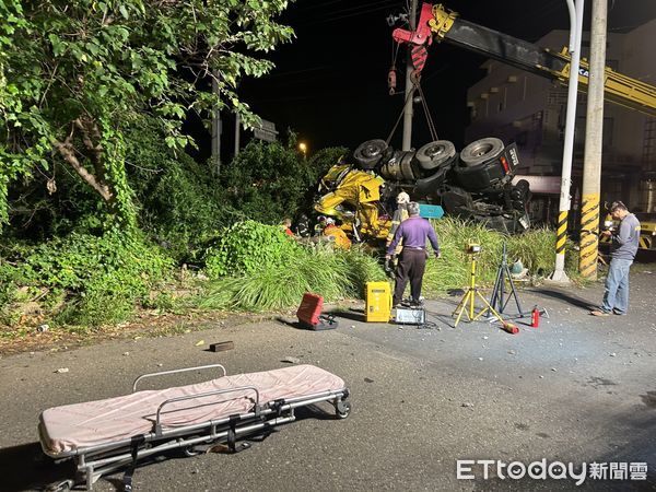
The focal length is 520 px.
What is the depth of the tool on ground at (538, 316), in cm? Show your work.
Edge pixels: (536, 305), (536, 328)
True size ≈ 33.6 cm
Size in pixels = 328 − 305 = 23 px
Depth = focal length × true size ÷ size in pixels = 520 × 33.6 ÷ 23 = 759.7 cm
